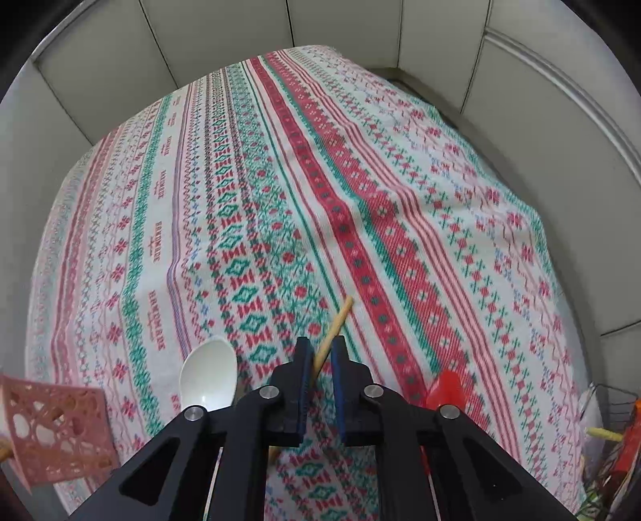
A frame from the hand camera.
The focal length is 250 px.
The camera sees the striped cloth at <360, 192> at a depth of 15.7 centimeters.
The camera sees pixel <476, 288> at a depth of 13.2 centimeters.
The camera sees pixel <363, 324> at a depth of 13.1 centimeters.
